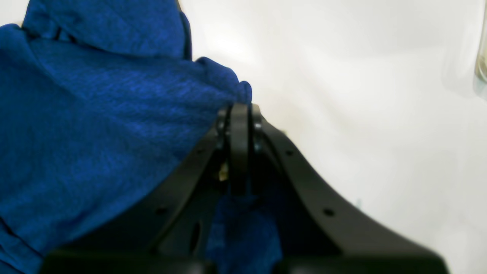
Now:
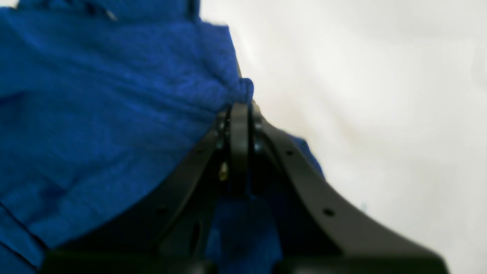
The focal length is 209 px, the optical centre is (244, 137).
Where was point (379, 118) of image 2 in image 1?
[352, 130]
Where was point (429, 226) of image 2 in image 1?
[409, 223]
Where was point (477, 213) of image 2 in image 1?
[452, 208]
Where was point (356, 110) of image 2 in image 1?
[331, 125]
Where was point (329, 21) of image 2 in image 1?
[299, 50]
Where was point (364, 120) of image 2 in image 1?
[339, 133]
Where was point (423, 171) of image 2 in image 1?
[397, 175]
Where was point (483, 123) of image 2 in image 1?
[446, 127]
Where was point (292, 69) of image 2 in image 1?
[269, 94]
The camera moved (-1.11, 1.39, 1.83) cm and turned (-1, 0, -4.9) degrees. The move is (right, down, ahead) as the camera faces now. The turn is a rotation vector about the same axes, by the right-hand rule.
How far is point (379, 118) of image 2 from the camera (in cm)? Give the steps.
Match in image 1: (352, 130)
Lens distortion: small
Without the rotation = (352, 130) rotated by (1, 0, 4.9) degrees = (352, 136)
Parallax in x = 352 - 379 = -27 px
Pixels from centre = 352 - 244 = 108 px
Depth = (focal length * move right - pixels from centre * move ahead) / parallax = (209 * (-1.11) - 108 * 1.83) / (-27) = (-231.99 - 197.64) / (-27) = -429.63 / (-27) = 15.9 cm
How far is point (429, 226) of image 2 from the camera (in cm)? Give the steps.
Match in image 1: (409, 223)
Lens distortion: small
Without the rotation = (409, 223) rotated by (1, 0, 4.9) degrees = (400, 232)
Parallax in x = 400 - 429 = -29 px
Pixels from centre = 400 - 244 = 156 px
Depth = (focal length * move right - pixels from centre * move ahead) / parallax = (209 * (-1.11) - 156 * 1.83) / (-29) = (-231.99 - 285.48) / (-29) = -517.47 / (-29) = 17.8 cm
